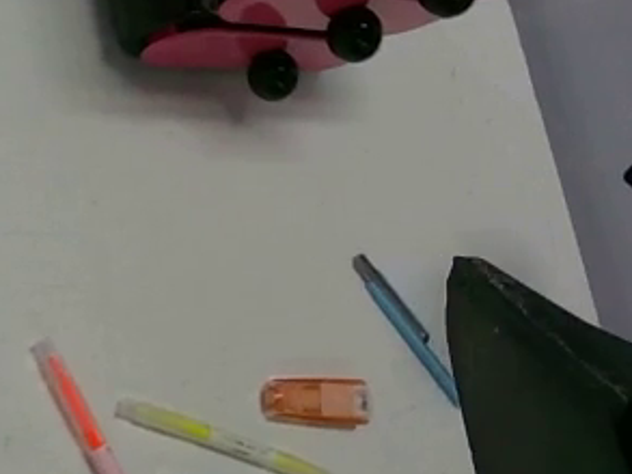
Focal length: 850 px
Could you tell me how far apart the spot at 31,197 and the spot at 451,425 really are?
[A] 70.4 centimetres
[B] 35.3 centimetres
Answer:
B
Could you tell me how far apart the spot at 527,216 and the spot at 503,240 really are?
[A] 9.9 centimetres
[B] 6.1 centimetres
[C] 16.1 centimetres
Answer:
B
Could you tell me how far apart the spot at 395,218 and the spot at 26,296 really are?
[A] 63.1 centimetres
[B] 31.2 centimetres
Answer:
B
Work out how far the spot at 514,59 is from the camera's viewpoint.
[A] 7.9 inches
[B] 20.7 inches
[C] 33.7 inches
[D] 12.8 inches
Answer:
C
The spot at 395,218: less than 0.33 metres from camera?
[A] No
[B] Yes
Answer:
A
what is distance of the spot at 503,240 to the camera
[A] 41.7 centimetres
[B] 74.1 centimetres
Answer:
B
